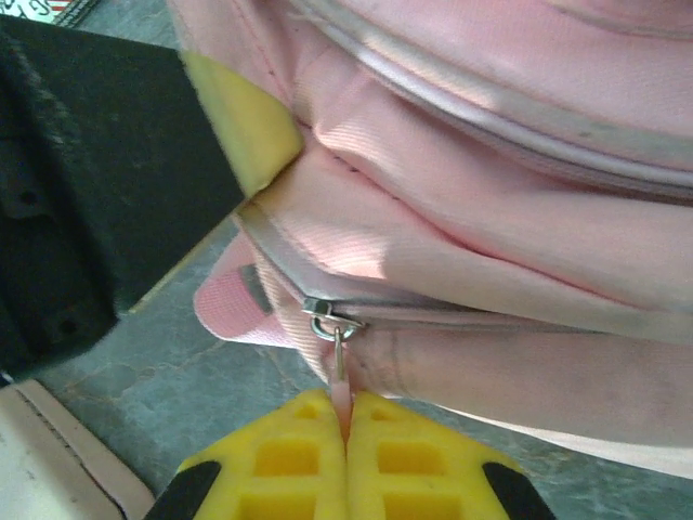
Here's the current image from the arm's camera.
distance from the spot at pixel <40, 258> to the spot at pixel <442, 348> (inches)	3
closest between the metal slider at <325, 314> and the spot at pixel <255, 449>	spot at pixel <255, 449>
the spot at pixel <40, 258> z-depth (inches)	3
the spot at pixel <429, 355> camera distance (inches)	4
